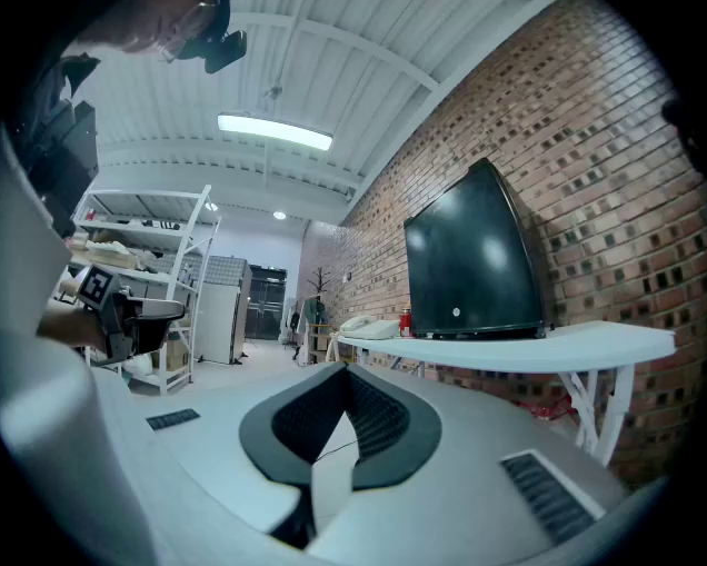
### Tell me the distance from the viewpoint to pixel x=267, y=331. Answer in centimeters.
535.3cm

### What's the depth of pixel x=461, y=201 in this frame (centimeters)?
42.0cm

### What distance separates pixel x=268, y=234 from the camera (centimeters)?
524.6cm

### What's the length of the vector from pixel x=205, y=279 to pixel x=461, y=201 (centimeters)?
338.6cm

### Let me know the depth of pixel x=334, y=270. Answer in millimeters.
2722mm

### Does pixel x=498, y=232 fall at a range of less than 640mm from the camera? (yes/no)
yes

